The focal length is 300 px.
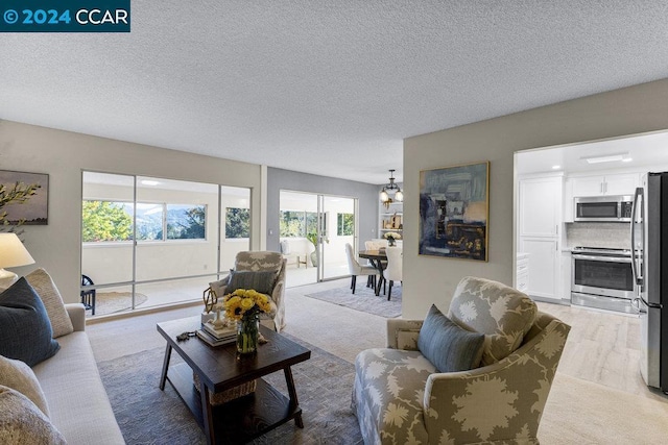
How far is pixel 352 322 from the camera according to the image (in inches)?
160

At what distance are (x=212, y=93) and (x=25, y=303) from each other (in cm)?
199

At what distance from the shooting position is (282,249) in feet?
21.2

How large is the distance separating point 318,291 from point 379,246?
183 cm

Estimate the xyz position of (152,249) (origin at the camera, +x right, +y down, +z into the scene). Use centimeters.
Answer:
(-278, 42, 464)

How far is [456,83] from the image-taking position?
8.03ft

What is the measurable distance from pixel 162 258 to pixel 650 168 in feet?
25.0

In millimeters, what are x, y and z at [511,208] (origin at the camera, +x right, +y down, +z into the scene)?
(1829, -139, 3100)

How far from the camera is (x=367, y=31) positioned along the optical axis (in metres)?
1.79

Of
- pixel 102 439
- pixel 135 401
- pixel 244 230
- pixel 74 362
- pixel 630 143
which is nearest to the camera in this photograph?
pixel 102 439

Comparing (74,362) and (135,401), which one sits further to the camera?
(135,401)

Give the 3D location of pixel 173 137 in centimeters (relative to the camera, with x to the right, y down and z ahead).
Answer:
(-211, -113, 398)

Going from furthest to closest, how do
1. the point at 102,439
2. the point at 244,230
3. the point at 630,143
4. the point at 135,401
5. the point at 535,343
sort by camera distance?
the point at 244,230, the point at 630,143, the point at 135,401, the point at 535,343, the point at 102,439

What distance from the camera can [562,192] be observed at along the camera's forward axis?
16.6 ft

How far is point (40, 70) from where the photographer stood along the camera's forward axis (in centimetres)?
223

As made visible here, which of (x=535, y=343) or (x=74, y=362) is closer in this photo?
(x=535, y=343)

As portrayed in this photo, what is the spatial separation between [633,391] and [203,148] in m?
5.50

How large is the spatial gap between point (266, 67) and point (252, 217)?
3.79m

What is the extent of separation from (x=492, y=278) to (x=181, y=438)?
10.0 feet

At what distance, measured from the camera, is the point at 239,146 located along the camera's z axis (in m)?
4.43

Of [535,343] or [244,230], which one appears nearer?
[535,343]

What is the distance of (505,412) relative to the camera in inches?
59.3

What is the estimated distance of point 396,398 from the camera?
1.50 meters
